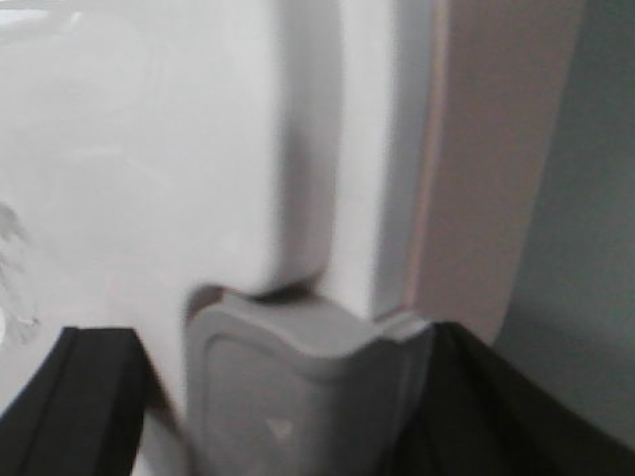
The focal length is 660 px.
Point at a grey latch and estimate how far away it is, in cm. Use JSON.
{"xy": [304, 391], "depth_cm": 8.3}
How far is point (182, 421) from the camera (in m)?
0.111
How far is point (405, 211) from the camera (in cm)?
8.4
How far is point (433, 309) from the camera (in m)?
0.095
